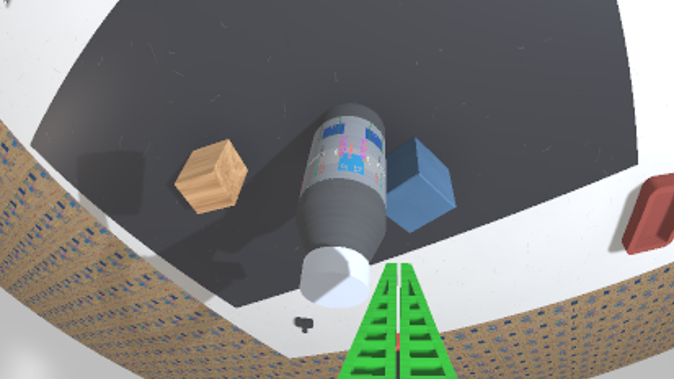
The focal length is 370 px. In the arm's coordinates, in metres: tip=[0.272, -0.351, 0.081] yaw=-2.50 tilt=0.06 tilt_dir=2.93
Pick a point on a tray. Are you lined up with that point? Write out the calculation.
Tray: pixel (661, 213)
Where the gripper would land: (391, 79)
Error right in the picture ≈ 0.263 m
Error up in the picture ≈ -0.120 m
Picture right, in the arm's axes = (cos(yaw), sin(yaw)) = (cos(-2.50), sin(-2.50)) = (-0.801, -0.598)
Picture up, in the arm's axes = (-sin(yaw), cos(yaw)) = (0.598, -0.801)
Move = error right × picture right + error up × picture up = 0.263 × (-0.801, -0.598) + (-0.120) × (0.598, -0.801) = (-0.282, -0.061) m
Target = tip + move = (0.272, -0.351) + (-0.282, -0.061) = (-0.010, -0.412) m
Length of the move = √((-0.282)² + (-0.061)²) = 0.289 m
Lined up (within 0.02 m)? 0.289 ≥ 0.02, so no
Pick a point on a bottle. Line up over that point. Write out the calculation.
Bottle: pixel (341, 206)
Where the gripper would land: (391, 79)
Error right in the picture ≈ -0.023 m
Error up in the picture ≈ -0.018 m
Picture right, in the arm's axes = (cos(yaw), sin(yaw)) = (cos(-2.50), sin(-2.50)) = (-0.801, -0.598)
Picture up, in the arm's axes = (-sin(yaw), cos(yaw)) = (0.598, -0.801)
Move = error right × picture right + error up × picture up = -0.023 × (-0.801, -0.598) + (-0.018) × (0.598, -0.801) = (0.008, 0.028) m
Target = tip + move = (0.272, -0.351) + (0.008, 0.028) = (0.280, -0.323) m
Length of the move = √(0.008² + 0.028²) = 0.029 m
Lined up before the move (within 0.02 m)? 0.029 ≥ 0.02, so no
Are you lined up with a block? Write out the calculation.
Block: pixel (416, 187)
Where the gripper would land: (391, 79)
Error right in the picture ≈ 0.014 m
Error up in the picture ≈ -0.051 m
Picture right, in the arm's axes = (cos(yaw), sin(yaw)) = (cos(-2.50), sin(-2.50)) = (-0.801, -0.598)
Picture up, in the arm's axes = (-sin(yaw), cos(yaw)) = (0.598, -0.801)
Move = error right × picture right + error up × picture up = 0.014 × (-0.801, -0.598) + (-0.051) × (0.598, -0.801) = (-0.042, 0.032) m
Target = tip + move = (0.272, -0.351) + (-0.042, 0.032) = (0.230, -0.319) m
Length of the move = √((-0.042)² + 0.032²) = 0.053 m
Lined up (within 0.02 m)? 0.053 ≥ 0.02, so no
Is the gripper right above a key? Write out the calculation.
Key: pixel (304, 324)
Where the gripper would land: (391, 79)
Error right in the picture ≈ -0.107 m
Error up in the picture ≈ -0.307 m
Picture right, in the arm's axes = (cos(yaw), sin(yaw)) = (cos(-2.50), sin(-2.50)) = (-0.801, -0.598)
Picture up, in the arm's axes = (-sin(yaw), cos(yaw)) = (0.598, -0.801)
Move = error right × picture right + error up × picture up = -0.107 × (-0.801, -0.598) + (-0.307) × (0.598, -0.801) = (-0.098, 0.310) m
Target = tip + move = (0.272, -0.351) + (-0.098, 0.310) = (0.174, -0.041) m
Length of the move = √((-0.098)² + 0.310²) = 0.325 m
Lined up (within 0.02 m)? 0.325 ≥ 0.02, so no
